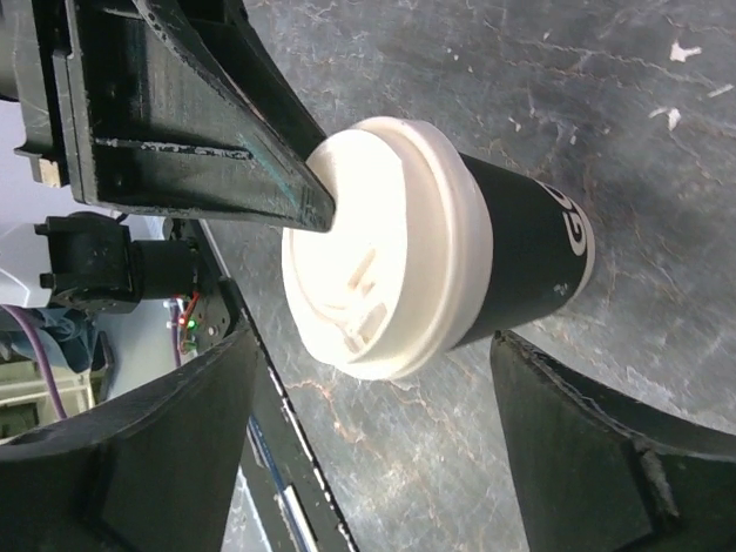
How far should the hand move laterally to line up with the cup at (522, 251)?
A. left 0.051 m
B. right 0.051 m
B.
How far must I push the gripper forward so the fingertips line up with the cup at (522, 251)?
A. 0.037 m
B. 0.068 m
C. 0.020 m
A.
